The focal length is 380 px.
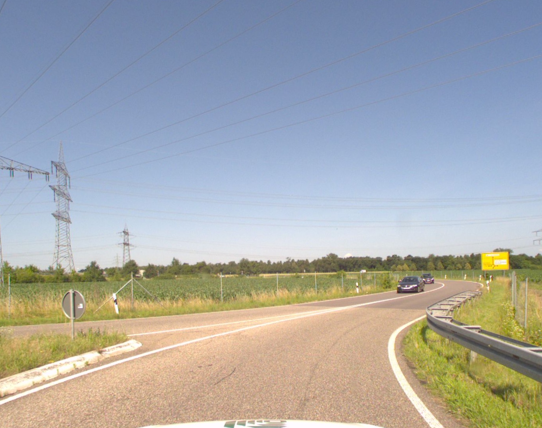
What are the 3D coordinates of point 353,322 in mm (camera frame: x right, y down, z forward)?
(2768, 3662, 12733)

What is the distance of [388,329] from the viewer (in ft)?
37.1

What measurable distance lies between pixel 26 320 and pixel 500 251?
6293cm

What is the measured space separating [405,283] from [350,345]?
88.3 ft

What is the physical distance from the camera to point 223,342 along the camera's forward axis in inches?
341

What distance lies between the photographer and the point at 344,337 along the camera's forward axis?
9450mm

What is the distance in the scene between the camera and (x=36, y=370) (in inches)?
209

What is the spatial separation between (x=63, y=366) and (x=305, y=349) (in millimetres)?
4609

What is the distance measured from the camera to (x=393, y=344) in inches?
343

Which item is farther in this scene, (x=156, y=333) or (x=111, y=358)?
(x=156, y=333)

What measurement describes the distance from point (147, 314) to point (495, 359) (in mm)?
14044

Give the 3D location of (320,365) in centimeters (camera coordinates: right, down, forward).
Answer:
(85, 258, 634)

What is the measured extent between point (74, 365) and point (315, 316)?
10.2m

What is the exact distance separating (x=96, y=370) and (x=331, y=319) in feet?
31.2

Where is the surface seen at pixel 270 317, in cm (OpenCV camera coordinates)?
(-3, 393, 1425)

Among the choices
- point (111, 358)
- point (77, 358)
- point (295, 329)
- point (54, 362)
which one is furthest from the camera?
point (295, 329)

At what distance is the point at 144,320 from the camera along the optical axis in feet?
46.0

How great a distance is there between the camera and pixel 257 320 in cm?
1339

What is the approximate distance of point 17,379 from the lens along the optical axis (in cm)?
488

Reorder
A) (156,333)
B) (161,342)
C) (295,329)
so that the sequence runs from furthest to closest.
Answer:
(295,329), (156,333), (161,342)

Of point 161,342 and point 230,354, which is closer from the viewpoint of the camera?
point 230,354

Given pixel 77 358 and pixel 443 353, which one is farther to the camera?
pixel 443 353

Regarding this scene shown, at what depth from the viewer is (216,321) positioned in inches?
523
